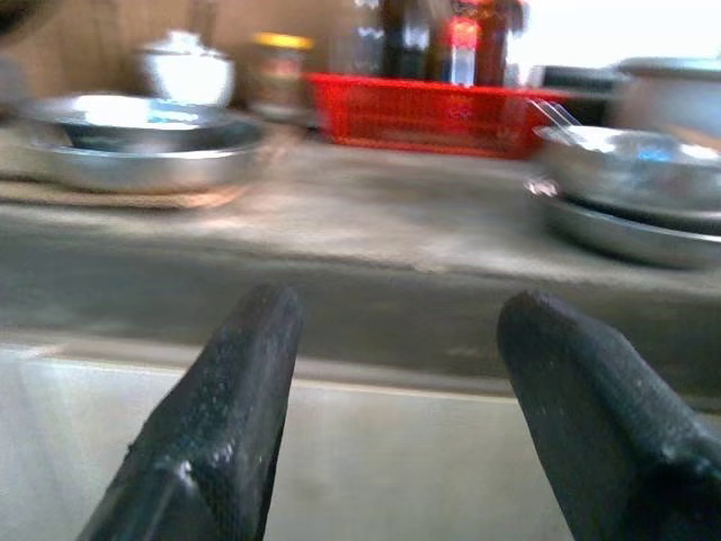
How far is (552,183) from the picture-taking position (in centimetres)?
31.8

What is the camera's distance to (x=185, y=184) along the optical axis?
31.0 cm

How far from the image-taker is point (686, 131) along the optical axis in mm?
429

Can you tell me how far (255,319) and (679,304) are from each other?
0.900 ft

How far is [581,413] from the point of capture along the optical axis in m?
0.068

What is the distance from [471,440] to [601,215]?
0.173m

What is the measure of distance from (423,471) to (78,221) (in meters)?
0.291

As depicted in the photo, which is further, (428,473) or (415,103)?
(415,103)

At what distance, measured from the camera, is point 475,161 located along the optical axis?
0.565 meters

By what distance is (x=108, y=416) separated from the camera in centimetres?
33.6

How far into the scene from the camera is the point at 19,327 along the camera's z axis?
0.308 m

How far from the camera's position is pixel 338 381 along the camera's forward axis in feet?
1.011

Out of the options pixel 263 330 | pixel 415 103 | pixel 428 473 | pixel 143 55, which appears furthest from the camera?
pixel 143 55

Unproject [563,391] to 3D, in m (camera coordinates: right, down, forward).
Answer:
(0.033, 0.020, 0.074)

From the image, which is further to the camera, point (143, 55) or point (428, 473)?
point (143, 55)

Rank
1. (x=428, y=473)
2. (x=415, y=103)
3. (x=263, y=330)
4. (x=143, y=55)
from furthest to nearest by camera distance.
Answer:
(x=143, y=55), (x=415, y=103), (x=428, y=473), (x=263, y=330)

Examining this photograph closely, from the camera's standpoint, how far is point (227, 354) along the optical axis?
0.069 m

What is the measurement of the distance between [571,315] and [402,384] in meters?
0.236

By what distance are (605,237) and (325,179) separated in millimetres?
243

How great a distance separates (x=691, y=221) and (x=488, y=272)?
0.120 metres

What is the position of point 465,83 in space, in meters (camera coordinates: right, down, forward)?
(0.132, -0.227, 0.567)

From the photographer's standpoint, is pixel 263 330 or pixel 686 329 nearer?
pixel 263 330

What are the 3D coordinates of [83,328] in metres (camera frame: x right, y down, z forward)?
(-0.183, 0.041, 0.304)
